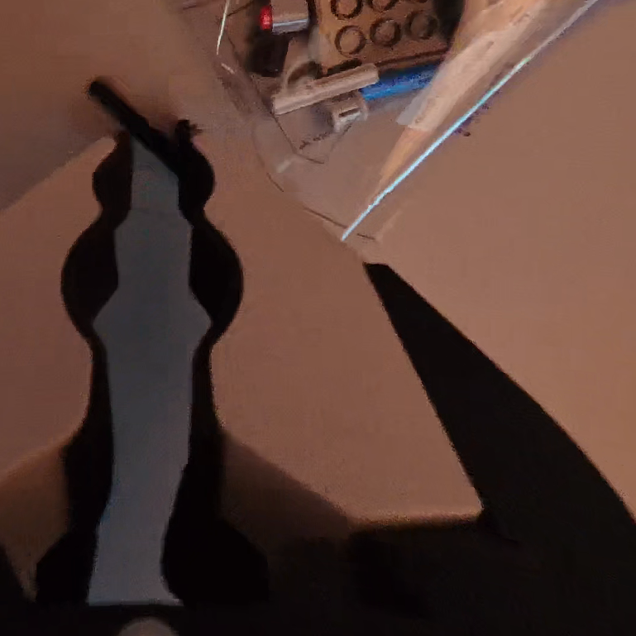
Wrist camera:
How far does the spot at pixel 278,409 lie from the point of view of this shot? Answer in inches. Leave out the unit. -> 3.1
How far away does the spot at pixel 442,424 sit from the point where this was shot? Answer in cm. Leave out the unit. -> 8.1
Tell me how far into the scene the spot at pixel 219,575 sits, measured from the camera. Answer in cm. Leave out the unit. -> 17.1
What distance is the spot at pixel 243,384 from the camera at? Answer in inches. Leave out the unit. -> 3.1
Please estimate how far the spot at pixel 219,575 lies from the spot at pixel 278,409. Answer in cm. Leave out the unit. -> 10.8
